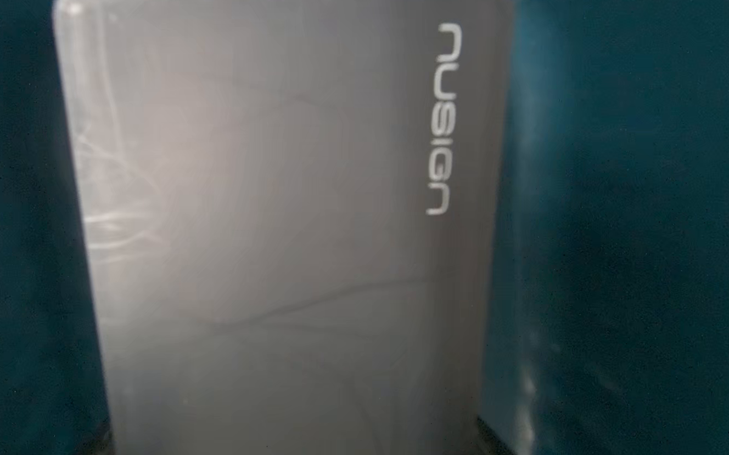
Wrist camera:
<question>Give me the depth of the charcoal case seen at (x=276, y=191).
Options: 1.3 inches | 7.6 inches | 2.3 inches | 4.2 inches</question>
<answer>2.3 inches</answer>
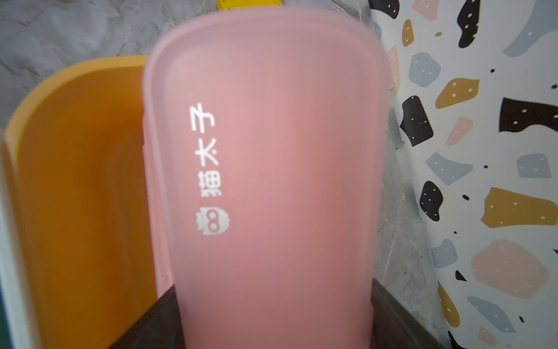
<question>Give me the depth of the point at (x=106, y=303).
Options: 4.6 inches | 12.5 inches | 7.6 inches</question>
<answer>4.6 inches</answer>
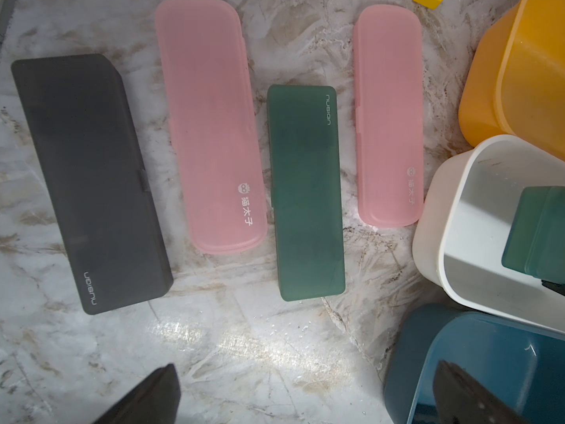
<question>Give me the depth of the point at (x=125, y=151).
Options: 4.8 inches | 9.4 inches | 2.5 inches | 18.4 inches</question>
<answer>9.4 inches</answer>
